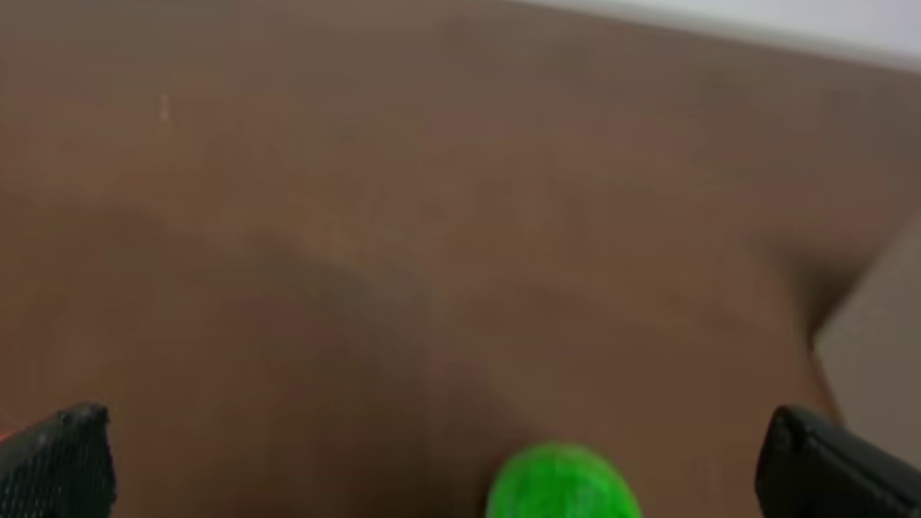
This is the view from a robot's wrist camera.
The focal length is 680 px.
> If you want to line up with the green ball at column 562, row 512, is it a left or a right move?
right
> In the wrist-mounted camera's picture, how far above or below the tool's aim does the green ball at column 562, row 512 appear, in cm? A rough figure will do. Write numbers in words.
down: eleven centimetres
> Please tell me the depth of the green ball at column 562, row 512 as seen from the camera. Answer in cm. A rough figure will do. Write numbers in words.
twenty-two centimetres
